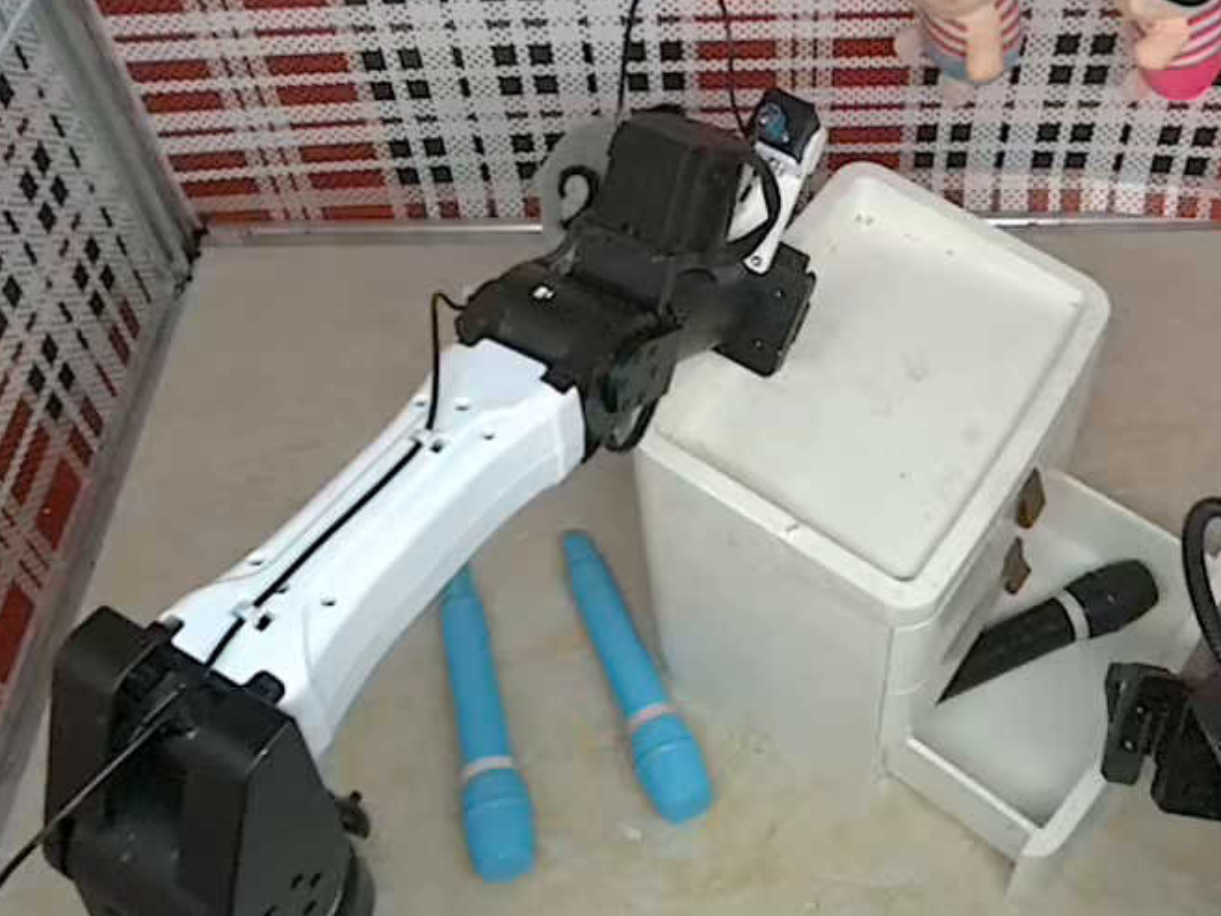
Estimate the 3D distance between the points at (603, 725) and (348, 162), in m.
0.590
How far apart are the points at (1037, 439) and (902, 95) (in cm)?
49.9
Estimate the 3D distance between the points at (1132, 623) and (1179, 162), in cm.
48.9
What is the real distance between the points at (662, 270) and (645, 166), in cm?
4.8
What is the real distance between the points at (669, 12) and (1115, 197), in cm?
45.5
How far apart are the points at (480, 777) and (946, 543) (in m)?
0.358
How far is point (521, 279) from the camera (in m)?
0.609
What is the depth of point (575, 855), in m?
0.879
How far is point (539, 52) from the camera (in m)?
1.149
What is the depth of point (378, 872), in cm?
87.5
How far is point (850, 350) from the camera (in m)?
0.838
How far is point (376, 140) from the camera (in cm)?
121.5
